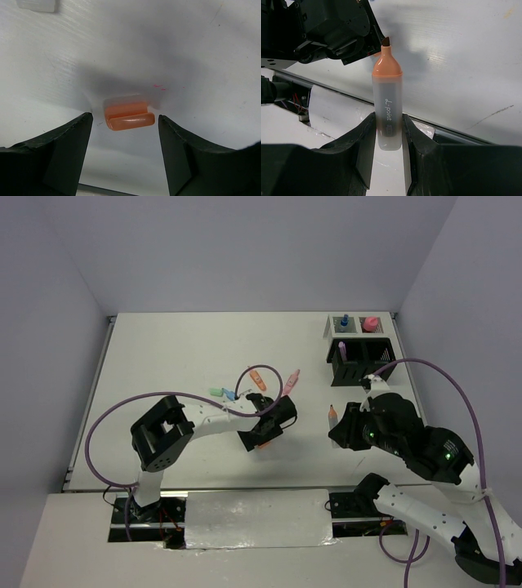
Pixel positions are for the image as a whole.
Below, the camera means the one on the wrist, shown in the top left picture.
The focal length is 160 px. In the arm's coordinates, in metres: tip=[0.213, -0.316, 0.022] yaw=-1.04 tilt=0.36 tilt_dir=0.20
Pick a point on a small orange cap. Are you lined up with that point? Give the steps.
Small orange cap: at (128, 116)
Where the gripper would land: (123, 117)
Gap right in the picture ≈ 0.004 m
Gap up in the picture ≈ 0.003 m
Picture right, in the arm's axes = (cos(yaw), sin(yaw)) = (cos(-1.04), sin(-1.04)) = (0.506, -0.862)
Picture up, in the arm's axes = (-sin(yaw), cos(yaw)) = (0.862, 0.506)
Move = gap right * picture right + gap up * picture up = 0.004 * (0.506, -0.862) + 0.003 * (0.862, 0.506) = (0.005, -0.002) m
Goal = tip + move = (0.213, -0.316) + (0.005, -0.002) = (0.218, -0.318) m
Length of the move = sqrt(0.005^2 + (-0.002)^2) = 0.005 m
Lined up (within 0.02 m)? 0.005 < 0.02, so yes
